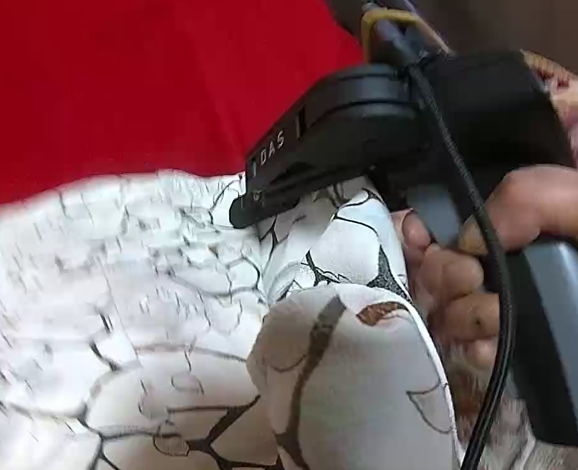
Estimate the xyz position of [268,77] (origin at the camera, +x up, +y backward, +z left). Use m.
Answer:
(0.194, -0.450, 0.030)

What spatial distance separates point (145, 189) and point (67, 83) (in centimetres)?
25.9

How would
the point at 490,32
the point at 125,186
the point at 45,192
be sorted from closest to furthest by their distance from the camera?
1. the point at 125,186
2. the point at 45,192
3. the point at 490,32

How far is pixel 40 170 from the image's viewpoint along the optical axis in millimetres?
373

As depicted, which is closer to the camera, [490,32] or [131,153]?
[131,153]

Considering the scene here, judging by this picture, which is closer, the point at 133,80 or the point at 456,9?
the point at 133,80

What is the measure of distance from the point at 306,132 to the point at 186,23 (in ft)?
1.38

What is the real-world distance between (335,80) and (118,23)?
17.40 inches

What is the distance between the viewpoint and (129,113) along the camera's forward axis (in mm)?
401

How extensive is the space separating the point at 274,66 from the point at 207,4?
13.3 cm

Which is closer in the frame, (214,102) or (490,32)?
(214,102)

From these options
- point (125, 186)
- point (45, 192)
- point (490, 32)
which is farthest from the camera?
point (490, 32)

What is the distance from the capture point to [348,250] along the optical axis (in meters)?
0.13

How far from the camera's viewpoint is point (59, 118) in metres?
0.38

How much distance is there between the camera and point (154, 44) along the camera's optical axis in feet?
1.36

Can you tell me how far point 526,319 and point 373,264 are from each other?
5.5 cm

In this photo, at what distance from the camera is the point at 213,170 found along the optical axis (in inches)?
16.17

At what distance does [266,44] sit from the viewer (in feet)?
1.49

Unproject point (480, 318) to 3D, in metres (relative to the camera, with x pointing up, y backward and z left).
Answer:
(-0.026, -0.111, -0.062)

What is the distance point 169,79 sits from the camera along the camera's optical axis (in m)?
0.42

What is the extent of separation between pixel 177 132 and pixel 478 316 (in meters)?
0.38

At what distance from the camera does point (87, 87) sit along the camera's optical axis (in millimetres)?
392

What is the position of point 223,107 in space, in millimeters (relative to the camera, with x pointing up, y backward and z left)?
(147, -424, 77)
